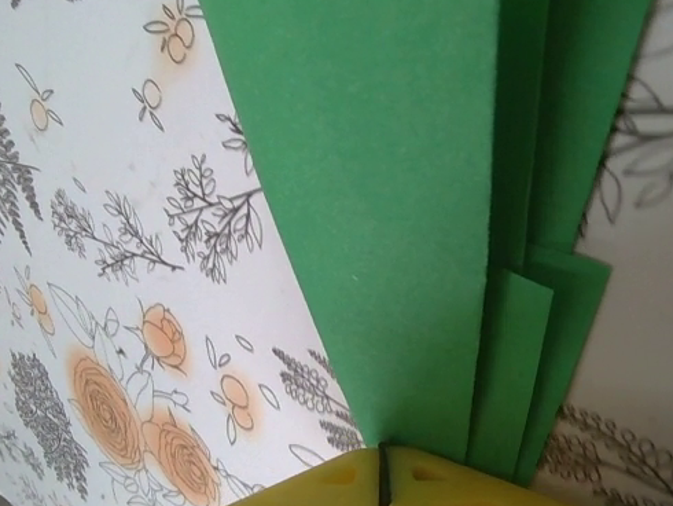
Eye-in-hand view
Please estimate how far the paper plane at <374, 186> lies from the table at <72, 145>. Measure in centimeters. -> 9.7 centimeters
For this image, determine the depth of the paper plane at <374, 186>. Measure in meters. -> 0.071 meters
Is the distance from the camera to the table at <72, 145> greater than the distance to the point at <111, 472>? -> No
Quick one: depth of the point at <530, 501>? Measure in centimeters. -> 6.7 centimeters
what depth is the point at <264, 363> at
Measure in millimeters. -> 110 millimeters
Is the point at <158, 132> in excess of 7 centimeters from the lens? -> Yes
